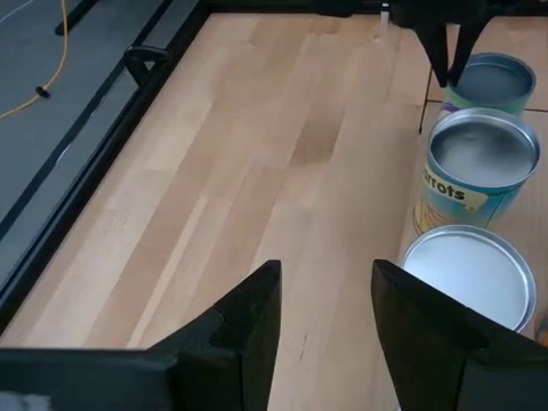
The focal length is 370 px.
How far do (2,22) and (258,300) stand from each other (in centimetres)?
398.9

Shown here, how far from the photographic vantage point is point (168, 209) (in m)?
0.450

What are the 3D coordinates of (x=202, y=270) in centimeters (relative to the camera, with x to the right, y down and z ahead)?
(-7.5, 6.9, 39.6)

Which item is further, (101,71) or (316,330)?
(101,71)

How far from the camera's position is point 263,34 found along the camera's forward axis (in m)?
0.610

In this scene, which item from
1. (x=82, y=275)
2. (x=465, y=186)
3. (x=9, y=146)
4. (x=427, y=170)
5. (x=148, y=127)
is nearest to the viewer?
(x=465, y=186)

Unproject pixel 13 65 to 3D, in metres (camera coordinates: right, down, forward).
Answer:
(-1.821, -0.977, 2.652)

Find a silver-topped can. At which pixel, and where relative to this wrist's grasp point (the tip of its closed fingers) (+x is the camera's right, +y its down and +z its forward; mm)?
(482, 150), offset (124, -57, 131)

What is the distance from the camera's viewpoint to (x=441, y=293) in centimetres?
8.0

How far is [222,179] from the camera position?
45.8 cm

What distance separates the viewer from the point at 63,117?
7.276 feet

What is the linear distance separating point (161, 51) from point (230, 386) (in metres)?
0.618

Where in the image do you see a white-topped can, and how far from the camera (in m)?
(465, 280), 0.196 m

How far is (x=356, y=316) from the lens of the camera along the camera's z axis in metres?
0.335

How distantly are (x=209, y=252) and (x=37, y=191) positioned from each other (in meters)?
1.912

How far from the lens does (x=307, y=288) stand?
1.182 ft

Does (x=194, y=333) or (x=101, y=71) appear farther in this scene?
(x=101, y=71)

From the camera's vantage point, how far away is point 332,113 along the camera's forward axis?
48.1 centimetres

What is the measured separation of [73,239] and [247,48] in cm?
38.1
